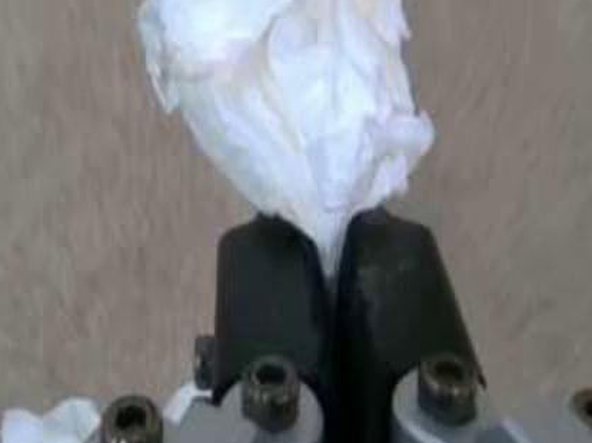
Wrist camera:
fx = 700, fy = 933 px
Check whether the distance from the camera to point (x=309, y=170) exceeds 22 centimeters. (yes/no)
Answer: no
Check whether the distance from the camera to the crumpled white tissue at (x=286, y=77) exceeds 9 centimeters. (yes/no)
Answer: yes
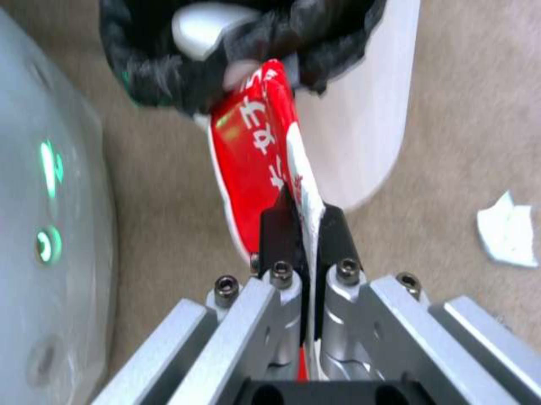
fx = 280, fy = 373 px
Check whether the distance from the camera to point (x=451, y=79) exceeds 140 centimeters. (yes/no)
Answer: no
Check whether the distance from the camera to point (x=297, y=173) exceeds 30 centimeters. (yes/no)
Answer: no
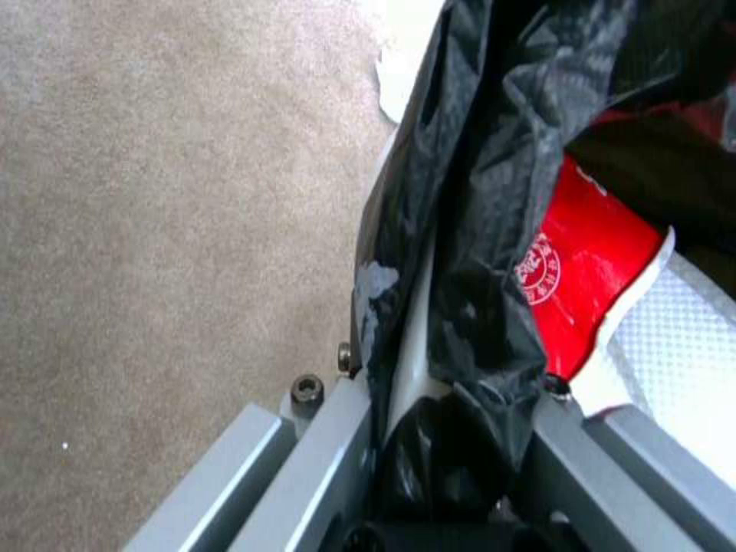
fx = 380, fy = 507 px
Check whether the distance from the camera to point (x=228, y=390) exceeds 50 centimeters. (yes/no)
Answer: no
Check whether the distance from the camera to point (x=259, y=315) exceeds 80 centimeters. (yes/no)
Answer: no
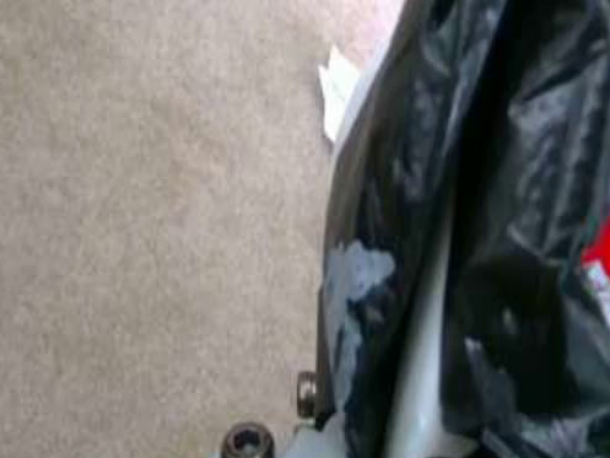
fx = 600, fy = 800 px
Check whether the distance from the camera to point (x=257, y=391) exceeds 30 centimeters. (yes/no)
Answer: yes
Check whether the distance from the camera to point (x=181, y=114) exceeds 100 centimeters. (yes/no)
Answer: no
